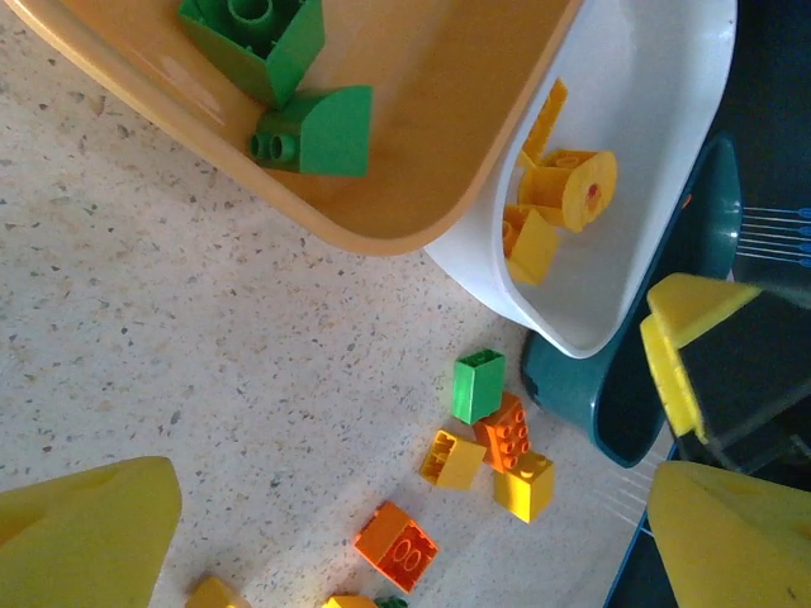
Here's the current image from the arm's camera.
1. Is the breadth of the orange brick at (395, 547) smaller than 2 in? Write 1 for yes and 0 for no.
1
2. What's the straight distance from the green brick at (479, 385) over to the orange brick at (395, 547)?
Roughly 4.1 in.
